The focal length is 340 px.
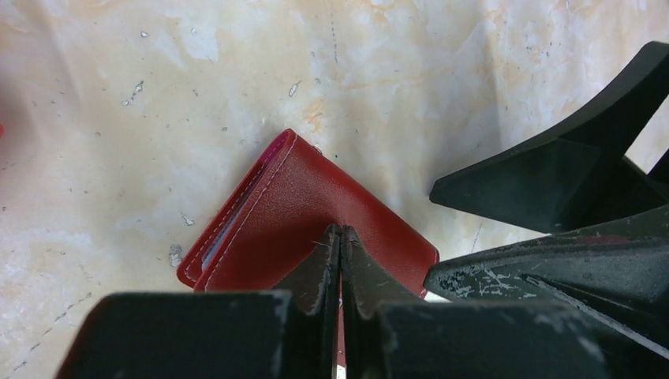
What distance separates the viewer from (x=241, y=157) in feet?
0.477

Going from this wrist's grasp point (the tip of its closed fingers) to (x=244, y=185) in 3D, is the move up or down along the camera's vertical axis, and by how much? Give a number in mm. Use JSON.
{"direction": "up", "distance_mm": 21}

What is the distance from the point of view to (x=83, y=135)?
12.0cm

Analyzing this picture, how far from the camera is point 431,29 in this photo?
18.4cm

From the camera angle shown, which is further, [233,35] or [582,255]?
[233,35]

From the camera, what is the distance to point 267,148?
146 millimetres

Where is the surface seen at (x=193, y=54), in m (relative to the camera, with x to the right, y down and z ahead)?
(-0.057, -0.053, 0.133)

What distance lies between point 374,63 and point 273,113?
2.30 inches

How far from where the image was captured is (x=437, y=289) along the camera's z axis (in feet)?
0.427

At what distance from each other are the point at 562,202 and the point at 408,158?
0.273 feet

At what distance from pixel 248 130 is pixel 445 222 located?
0.411ft

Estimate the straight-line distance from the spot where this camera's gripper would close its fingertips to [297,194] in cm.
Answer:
2.6

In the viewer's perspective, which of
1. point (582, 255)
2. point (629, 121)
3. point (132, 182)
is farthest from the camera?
point (629, 121)

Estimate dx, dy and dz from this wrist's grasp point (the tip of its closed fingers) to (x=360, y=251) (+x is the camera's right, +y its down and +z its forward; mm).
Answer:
(6, 1, -39)

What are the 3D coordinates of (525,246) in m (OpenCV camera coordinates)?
(0.063, 0.019, 0.115)

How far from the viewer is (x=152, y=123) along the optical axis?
0.129m

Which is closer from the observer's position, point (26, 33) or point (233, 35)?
point (26, 33)

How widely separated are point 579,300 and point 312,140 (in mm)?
119

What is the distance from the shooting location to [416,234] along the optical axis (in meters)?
0.176

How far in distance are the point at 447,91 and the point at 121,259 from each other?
0.179m

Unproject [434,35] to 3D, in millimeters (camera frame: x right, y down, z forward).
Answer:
(51, -84, 185)

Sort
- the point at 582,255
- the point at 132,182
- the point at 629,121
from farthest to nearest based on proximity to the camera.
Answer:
the point at 629,121 > the point at 132,182 > the point at 582,255

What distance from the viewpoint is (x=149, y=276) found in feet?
0.440

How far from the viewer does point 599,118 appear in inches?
6.08

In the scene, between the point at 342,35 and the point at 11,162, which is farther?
the point at 342,35

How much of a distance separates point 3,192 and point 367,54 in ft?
0.499

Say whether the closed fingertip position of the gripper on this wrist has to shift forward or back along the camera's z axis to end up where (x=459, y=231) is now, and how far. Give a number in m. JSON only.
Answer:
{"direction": "forward", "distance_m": 0.061}
